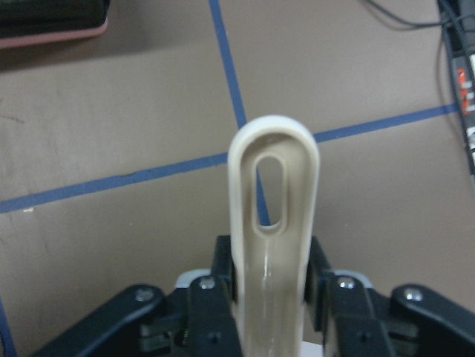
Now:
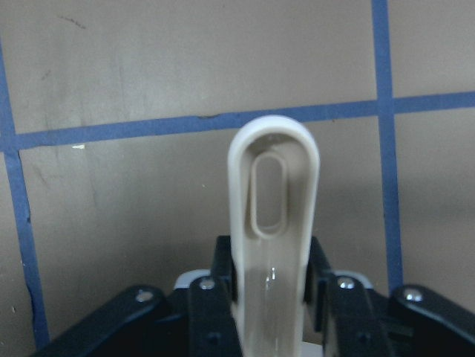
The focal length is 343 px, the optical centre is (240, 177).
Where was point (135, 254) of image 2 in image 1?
[84, 284]
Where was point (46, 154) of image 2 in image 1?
[1, 220]
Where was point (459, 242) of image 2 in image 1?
hidden
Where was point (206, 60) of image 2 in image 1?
[121, 136]
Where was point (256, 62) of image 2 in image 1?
[157, 133]
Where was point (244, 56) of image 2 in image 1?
[148, 130]
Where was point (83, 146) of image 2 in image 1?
[32, 209]
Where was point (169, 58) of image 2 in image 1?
[93, 137]
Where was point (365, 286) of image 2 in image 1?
on the gripper
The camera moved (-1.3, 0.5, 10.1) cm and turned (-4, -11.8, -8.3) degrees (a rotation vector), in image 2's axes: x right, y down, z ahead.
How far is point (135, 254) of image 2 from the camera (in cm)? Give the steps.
In image 1: (84, 284)
Lens distortion: small
Without the rotation = (84, 284) rotated by (4, 11.8, 8.3) degrees = (154, 235)
Parallax in x = 154 - 135 = 19 px
Pixels from centre = 154 - 240 = -86 px
Depth = (focal length * move right - pixels from centre * move ahead) / parallax = (343 * (-1.3) - (-86) * 10.1) / 19 = (-445.9 - (-868.6)) / 19 = 422.7 / 19 = 22.2 cm
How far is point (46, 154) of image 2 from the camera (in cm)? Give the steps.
In image 1: (1, 220)
Lens distortion: small
Without the rotation = (1, 220) rotated by (4, 11.8, 8.3) degrees = (93, 166)
Parallax in x = 93 - 46 = 47 px
Pixels from centre = 93 - 240 = -147 px
Depth = (focal length * move right - pixels from centre * move ahead) / parallax = (343 * (-1.3) - (-147) * 10.1) / 47 = (-445.9 - (-1484.7)) / 47 = 1038.8 / 47 = 22.1 cm
